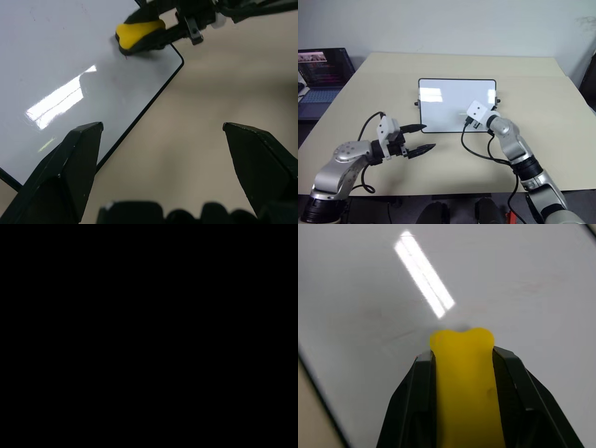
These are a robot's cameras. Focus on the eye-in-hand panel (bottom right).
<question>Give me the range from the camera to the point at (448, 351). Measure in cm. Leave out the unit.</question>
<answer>9.2</answer>
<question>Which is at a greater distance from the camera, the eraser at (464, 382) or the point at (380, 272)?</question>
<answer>point at (380, 272)</answer>
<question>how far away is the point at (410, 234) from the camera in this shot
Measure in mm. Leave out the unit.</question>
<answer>128</answer>
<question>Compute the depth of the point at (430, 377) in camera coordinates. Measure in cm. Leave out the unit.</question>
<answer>7.3</answer>
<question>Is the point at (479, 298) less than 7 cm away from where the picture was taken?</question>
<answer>no</answer>
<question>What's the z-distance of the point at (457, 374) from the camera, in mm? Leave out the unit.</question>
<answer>88</answer>
